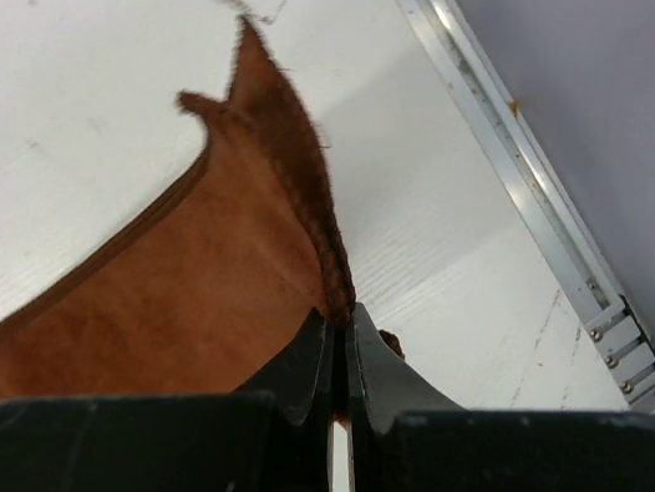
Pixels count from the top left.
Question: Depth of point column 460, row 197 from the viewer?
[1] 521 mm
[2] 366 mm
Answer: [2] 366 mm

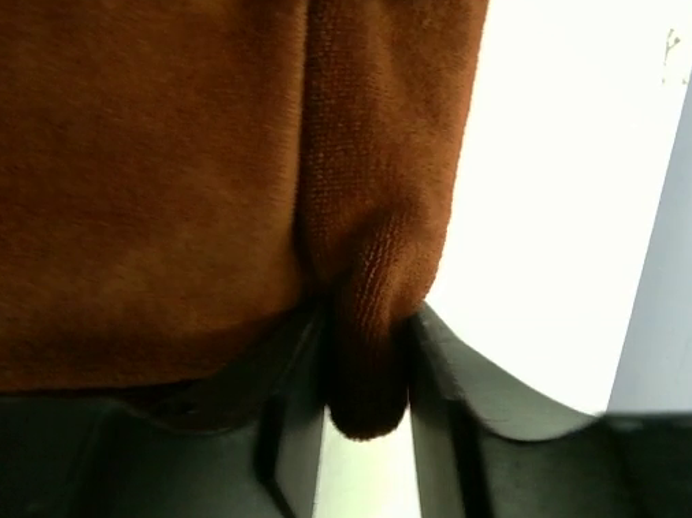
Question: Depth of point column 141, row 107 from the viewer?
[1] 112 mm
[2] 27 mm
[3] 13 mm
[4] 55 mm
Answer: [1] 112 mm

